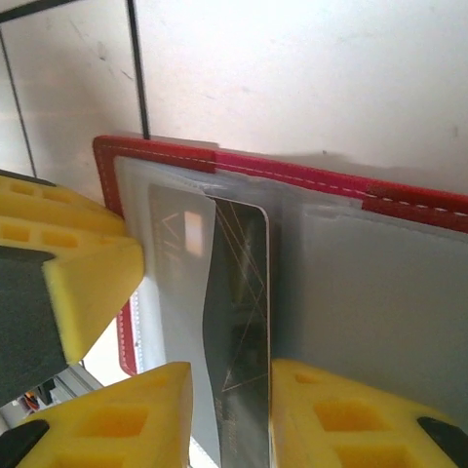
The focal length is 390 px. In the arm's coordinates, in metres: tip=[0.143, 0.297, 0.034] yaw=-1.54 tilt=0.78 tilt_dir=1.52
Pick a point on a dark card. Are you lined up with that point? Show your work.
Dark card: at (242, 283)
Where the gripper would land if lowered straight down: (256, 359)
Error right in the image ≈ -0.005 m
Error up in the image ≈ 0.020 m
Image right, in the arm's axes = (cos(yaw), sin(yaw)) = (cos(-1.54), sin(-1.54)) = (0.031, -1.000)
Image up, in the arm's axes = (-sin(yaw), cos(yaw)) = (1.000, 0.031)
Move = error right × image right + error up × image up = -0.005 × (0.031, -1.000) + 0.020 × (1.000, 0.031) = (0.020, 0.006) m
New position = tip + move = (0.143, 0.297) + (0.020, 0.006) = (0.163, 0.303) m
Length of the move = √(0.020² + 0.006²) = 0.021 m
Lined up (within 0.02 m)? 0.021 ≥ 0.02, so no
